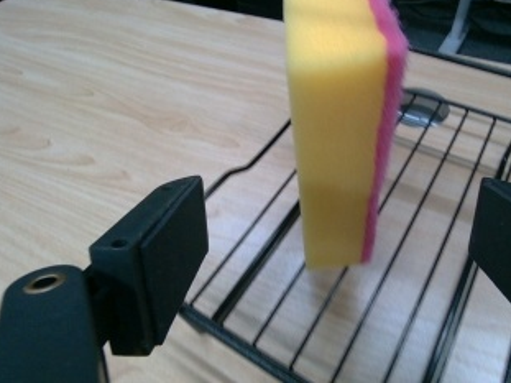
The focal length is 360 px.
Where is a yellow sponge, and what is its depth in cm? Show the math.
Location: (340, 119)
Endpoints: (293, 129), (395, 123)
Span in the image = sqrt((395 - 293)^2 + (129 - 123)^2) = 102 px
Actual span ≈ 2.8 cm
Distance from the camera = focal length * actual span / span in the image = 360 * 2.8 / 102 = 9.9 cm
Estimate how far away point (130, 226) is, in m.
0.074
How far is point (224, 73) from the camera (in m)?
0.332
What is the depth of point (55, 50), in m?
0.378
